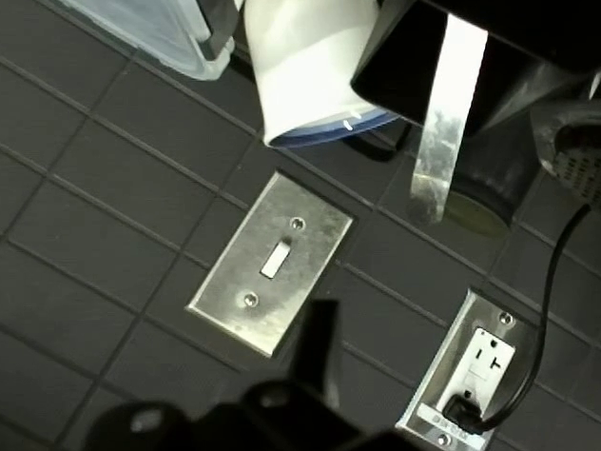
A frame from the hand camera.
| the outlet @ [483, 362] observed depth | 48.8 cm |
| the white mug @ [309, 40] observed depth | 37.8 cm |
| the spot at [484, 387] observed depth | 48.5 cm |
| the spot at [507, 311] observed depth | 49.7 cm |
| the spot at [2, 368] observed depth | 46.6 cm |
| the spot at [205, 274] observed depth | 48.3 cm |
